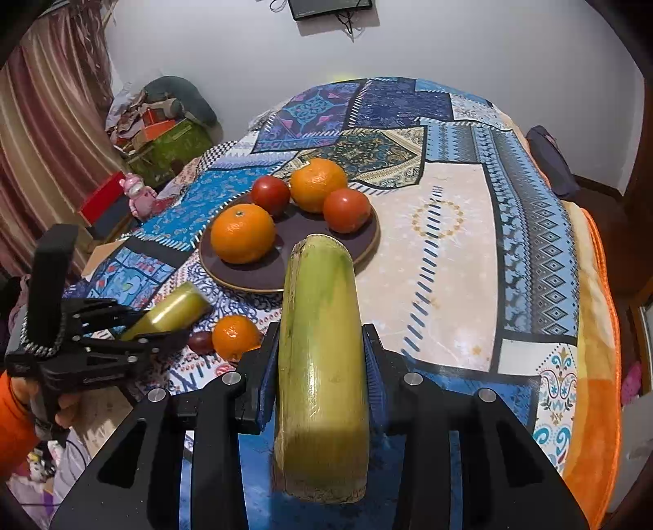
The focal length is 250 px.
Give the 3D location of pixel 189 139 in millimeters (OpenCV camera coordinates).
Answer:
(-839, -846, 1312)

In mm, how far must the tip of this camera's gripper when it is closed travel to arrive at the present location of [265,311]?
99

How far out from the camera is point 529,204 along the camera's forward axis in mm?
183

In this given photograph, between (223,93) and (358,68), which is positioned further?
(223,93)

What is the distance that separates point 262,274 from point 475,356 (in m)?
0.194

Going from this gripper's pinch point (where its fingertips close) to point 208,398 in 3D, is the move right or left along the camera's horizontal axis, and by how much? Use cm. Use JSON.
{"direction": "left", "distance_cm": 3.6}

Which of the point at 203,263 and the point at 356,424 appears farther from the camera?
the point at 203,263

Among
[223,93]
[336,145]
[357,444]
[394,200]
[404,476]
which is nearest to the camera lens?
[404,476]

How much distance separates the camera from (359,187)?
322 millimetres

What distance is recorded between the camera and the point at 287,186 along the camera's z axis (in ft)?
0.935

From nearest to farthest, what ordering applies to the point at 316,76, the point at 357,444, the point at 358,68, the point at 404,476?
1. the point at 404,476
2. the point at 357,444
3. the point at 358,68
4. the point at 316,76

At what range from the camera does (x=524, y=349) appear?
134 mm

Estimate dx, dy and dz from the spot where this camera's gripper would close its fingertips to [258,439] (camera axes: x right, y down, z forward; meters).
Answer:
(-0.043, 0.079, 0.012)

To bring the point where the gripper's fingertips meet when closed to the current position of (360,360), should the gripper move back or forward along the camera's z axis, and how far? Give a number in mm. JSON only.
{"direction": "back", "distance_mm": 34}

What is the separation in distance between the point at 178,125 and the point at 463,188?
1655mm

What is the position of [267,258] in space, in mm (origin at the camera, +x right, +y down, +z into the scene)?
(-53, -12, 251)

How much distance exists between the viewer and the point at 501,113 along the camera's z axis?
0.381 metres

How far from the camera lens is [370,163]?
0.350 m

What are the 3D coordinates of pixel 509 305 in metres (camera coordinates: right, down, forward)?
(0.147, 0.027, 0.154)

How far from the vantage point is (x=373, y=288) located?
209 mm

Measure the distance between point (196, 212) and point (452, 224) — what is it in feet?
1.156

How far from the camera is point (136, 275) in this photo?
28.0cm

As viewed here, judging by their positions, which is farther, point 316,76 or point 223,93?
point 223,93

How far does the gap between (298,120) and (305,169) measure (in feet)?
1.043

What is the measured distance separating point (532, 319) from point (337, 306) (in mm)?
164

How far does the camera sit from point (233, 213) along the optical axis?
0.756 ft

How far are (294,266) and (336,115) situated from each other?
474 millimetres
